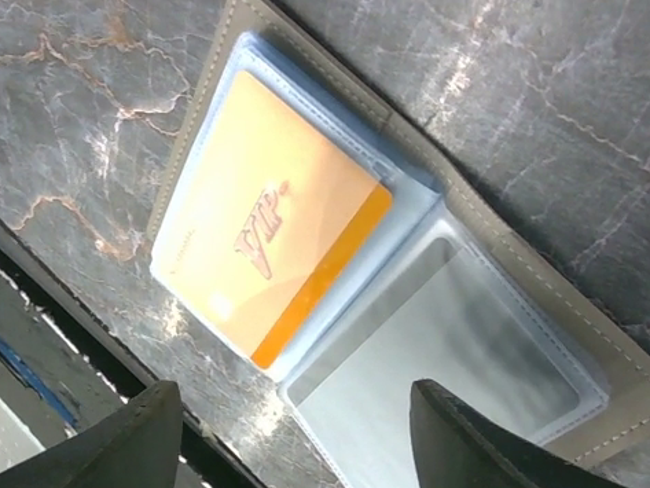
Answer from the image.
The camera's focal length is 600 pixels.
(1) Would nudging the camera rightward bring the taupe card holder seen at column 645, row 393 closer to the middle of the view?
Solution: yes
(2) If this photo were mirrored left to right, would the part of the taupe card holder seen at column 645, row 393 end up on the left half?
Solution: yes
